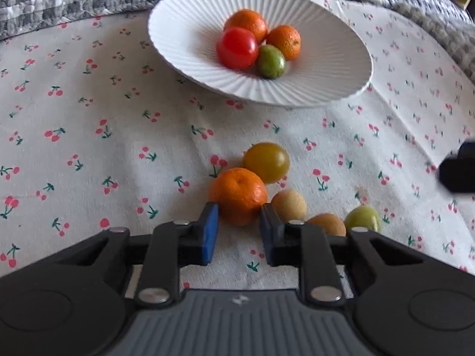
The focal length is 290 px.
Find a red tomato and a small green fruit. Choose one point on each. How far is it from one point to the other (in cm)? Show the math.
Red tomato: pixel (237, 48), depth ≈ 24.4 cm
Small green fruit: pixel (271, 61), depth ≈ 25.4 cm
Offset across the image ≈ 3.2 cm
Depth offset = 25.4 - 24.4 = 1.0 cm
Total distance = √(offset across the image² + depth offset²) = √(3.2² + 1.0²) = 3.4 cm
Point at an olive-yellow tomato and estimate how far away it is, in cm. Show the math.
Position in the image: (267, 162)
Edges: (250, 148), (286, 174)
Size in the image = √((286 - 250)² + (174 - 148)²) = 44 px
Actual size ≈ 3.0 cm
Depth = focal length · actual size / size in the image = 290 · 3.0 / 44 = 19.8 cm
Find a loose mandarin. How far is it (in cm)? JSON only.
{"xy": [238, 196], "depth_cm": 16.0}
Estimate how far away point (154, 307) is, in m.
0.056
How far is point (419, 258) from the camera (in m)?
0.071
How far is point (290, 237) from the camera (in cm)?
10.7
